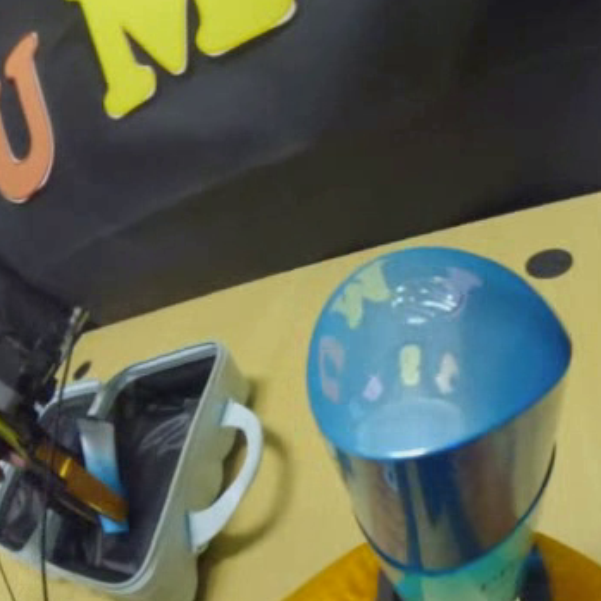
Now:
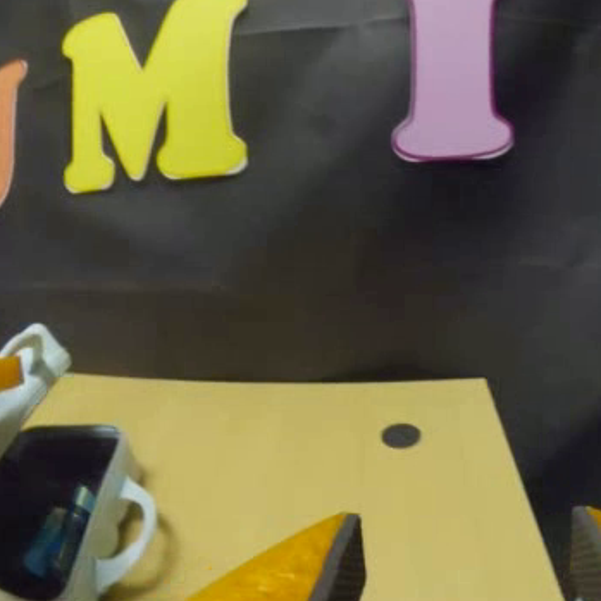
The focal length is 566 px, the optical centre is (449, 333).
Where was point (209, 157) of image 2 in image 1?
[253, 16]
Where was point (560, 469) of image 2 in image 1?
out of view
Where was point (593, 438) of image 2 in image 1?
out of view
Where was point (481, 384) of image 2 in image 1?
out of view
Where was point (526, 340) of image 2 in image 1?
out of view
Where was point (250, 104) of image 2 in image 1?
out of view
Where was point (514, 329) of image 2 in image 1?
out of view
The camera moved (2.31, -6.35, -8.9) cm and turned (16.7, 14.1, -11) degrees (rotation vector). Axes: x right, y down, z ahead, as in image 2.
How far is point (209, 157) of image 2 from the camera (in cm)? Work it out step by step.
Same point in image 1: (253, 16)
Lens distortion: too large to triangulate
Depth ≈ 73.7 cm
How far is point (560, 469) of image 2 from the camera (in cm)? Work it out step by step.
Same point in image 1: out of view, so can't triangulate
Depth ≈ 106.3 cm
